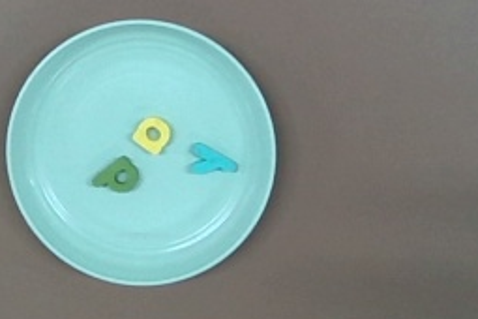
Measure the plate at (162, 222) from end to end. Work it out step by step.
True size ≈ 19.9 cm
Endpoints: (6, 152), (274, 152)
Apparent size = 274 − 6 = 268 px
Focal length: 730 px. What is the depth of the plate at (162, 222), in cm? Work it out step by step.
Depth = focal length × true size ÷ apparent size = 730 × 19.9 ÷ 268 = 54.2 cm
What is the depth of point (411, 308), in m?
0.566
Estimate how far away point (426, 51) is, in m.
0.541
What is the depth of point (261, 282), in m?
0.568
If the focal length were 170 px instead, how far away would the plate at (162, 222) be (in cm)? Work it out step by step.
Depth = focal length × true size ÷ apparent size = 170 × 19.9 ÷ 268 = 12.6 cm
